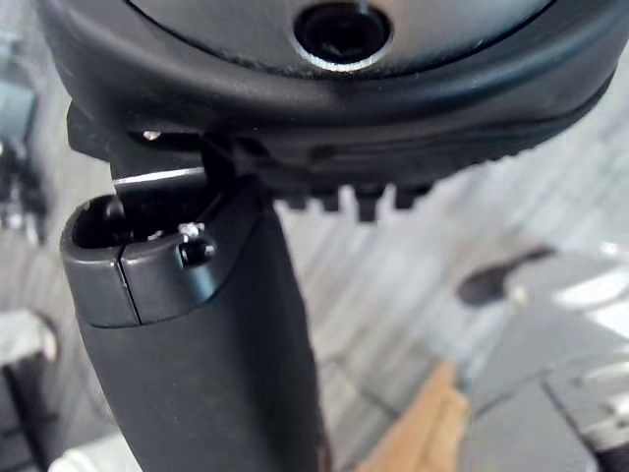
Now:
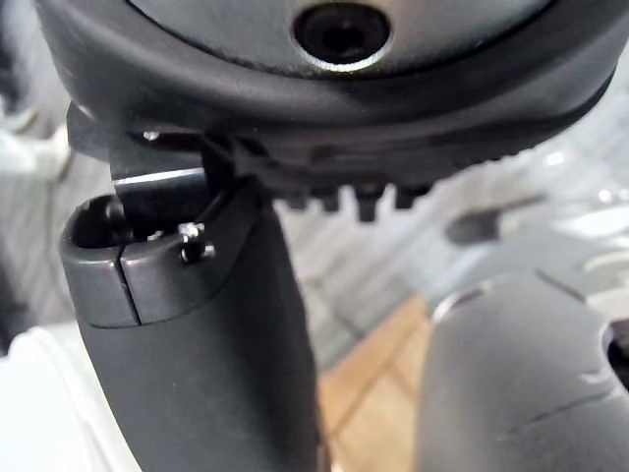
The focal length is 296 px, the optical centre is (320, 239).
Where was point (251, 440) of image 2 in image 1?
on the gripper
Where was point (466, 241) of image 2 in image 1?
[479, 301]
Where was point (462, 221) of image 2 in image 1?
[471, 280]
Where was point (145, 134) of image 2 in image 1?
on the gripper
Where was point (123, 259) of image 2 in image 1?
on the gripper
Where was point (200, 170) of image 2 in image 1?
on the gripper
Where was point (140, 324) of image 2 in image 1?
on the gripper
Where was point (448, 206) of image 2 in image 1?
[455, 267]
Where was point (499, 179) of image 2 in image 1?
[498, 237]
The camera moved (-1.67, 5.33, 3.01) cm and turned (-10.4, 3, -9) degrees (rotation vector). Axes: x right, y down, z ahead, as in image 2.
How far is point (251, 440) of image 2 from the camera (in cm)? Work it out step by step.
Same point in image 1: it moves with the camera, so can't triangulate
Depth ≈ 6.5 cm
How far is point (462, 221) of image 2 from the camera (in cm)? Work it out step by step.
Same point in image 1: (471, 280)
Lens distortion: small
Corrected for the turn = (471, 280) rotated by (10.4, -3, 9) degrees = (446, 247)
Disparity in y = 247 - 221 = 26 px
Pixels from centre = 247 - 239 = 8 px
Depth = (focal length × move down - pixels from centre × move ahead) / disparity = (296 × 5.33 - 8 × 3.01) / 26 = (1577.68 - 24.08) / 26 = 1553.6 / 26 = 59.8 cm
